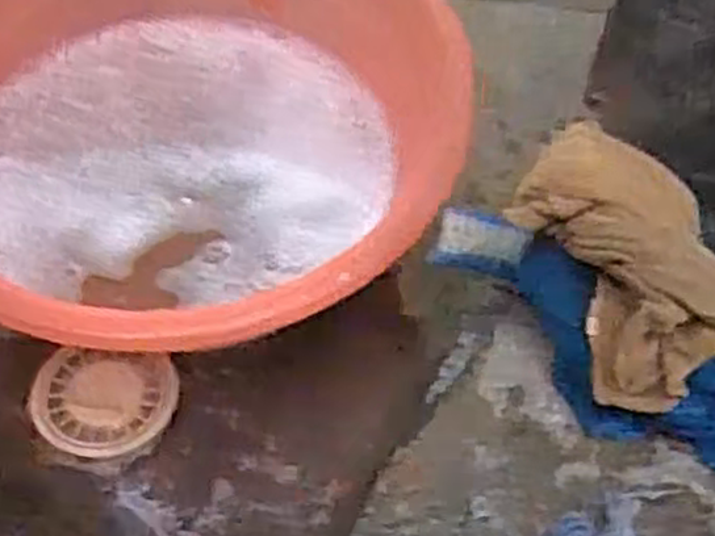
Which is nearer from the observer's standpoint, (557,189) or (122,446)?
(557,189)

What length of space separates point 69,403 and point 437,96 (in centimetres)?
42.0

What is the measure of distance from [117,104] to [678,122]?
1.596 feet

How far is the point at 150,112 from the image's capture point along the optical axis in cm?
85.4

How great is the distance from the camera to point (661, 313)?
1.714 ft

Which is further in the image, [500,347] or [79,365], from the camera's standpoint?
[79,365]

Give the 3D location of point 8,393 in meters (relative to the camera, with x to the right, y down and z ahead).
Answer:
(-0.270, 0.097, 0.743)

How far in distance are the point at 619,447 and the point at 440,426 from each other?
0.104m

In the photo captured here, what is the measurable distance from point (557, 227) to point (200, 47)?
18.20 inches

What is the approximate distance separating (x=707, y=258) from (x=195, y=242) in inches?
15.41

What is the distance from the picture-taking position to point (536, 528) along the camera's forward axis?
1.761 ft

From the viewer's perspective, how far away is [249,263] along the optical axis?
744 mm

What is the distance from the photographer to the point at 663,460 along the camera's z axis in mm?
568

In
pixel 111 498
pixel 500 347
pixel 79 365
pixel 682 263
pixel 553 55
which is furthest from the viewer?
pixel 553 55

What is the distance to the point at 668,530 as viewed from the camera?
0.539 metres

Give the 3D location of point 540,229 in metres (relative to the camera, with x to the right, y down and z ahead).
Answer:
(0.106, -0.022, 0.567)

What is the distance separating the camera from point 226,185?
79.1cm

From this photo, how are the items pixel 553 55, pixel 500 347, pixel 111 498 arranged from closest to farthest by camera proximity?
pixel 500 347, pixel 111 498, pixel 553 55

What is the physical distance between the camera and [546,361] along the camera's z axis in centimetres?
60.1

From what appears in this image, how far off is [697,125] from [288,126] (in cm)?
38.1

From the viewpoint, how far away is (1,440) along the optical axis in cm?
71.3

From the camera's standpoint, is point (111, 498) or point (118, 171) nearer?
point (111, 498)

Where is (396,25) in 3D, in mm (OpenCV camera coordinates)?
(34, -216, 879)
